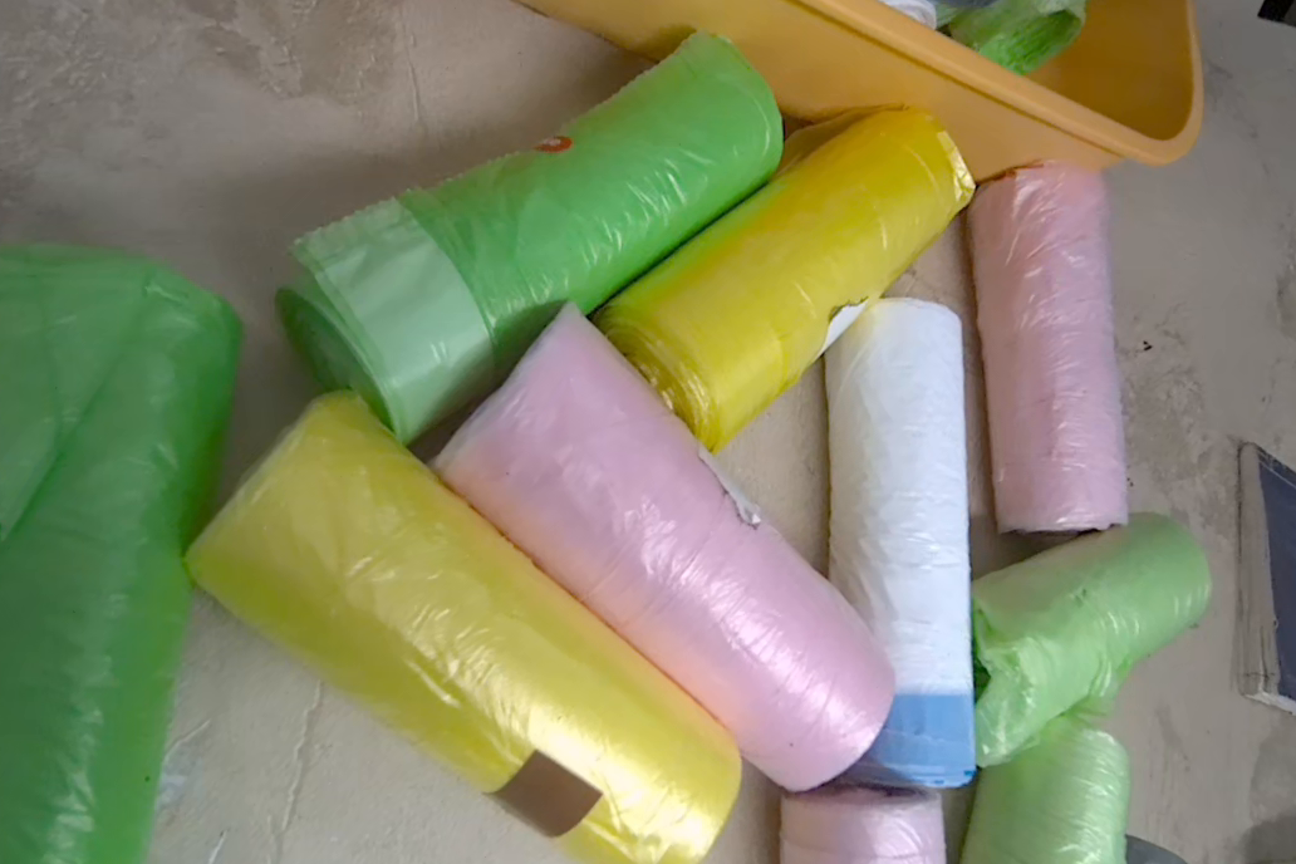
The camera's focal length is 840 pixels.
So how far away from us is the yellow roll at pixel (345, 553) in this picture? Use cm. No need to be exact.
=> That's 16 cm.
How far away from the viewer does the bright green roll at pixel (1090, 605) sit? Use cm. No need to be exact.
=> Close to 29 cm.
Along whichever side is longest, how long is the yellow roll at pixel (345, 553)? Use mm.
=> Around 124 mm, longest side.
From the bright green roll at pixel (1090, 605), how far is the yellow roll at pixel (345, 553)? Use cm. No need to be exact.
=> Around 24 cm, point to point.
